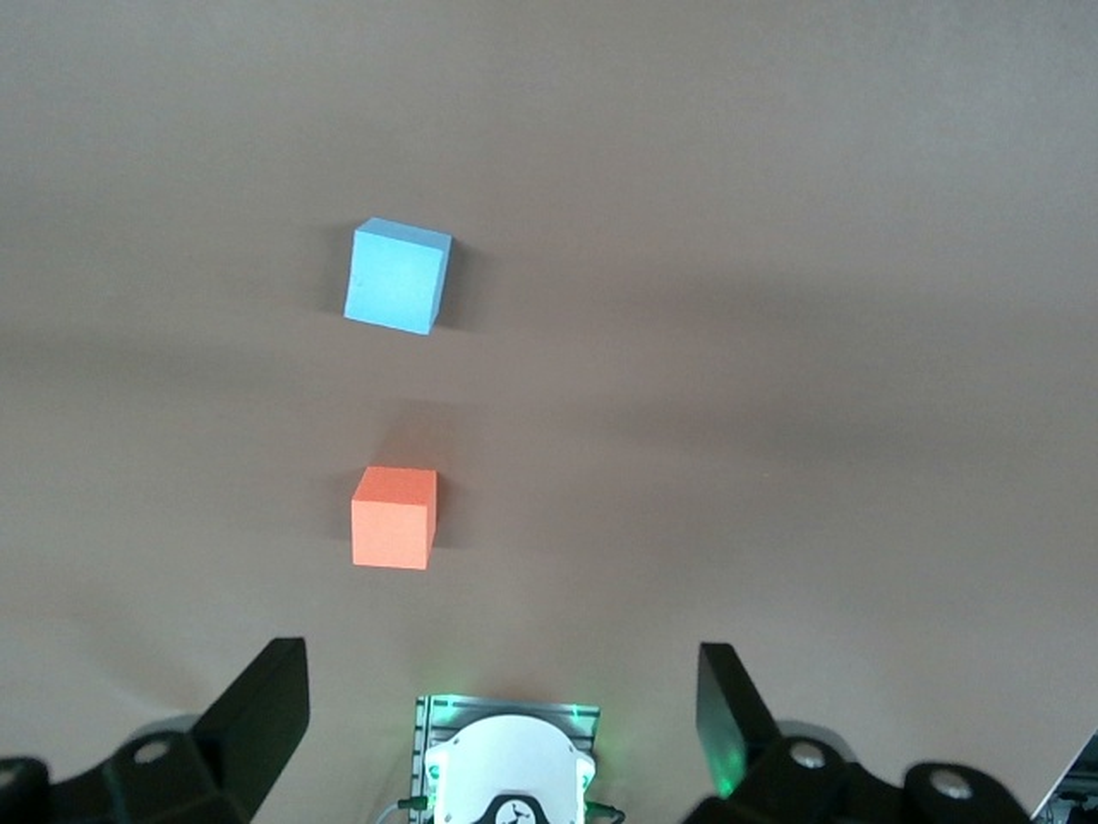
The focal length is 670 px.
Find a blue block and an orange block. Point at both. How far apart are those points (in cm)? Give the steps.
Blue block: pixel (397, 278), depth ≈ 45.3 cm
Orange block: pixel (393, 515), depth ≈ 53.8 cm
Difference in the image plane ≈ 17.6 cm
Depth difference = 53.8 − 45.3 = 8.5 cm
Straight-line distance = √(difference in the image plane² + depth difference²) = √(17.6² + 8.5²) = 19.5 cm
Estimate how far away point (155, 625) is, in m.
0.65
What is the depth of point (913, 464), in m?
0.60
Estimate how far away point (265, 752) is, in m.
0.13
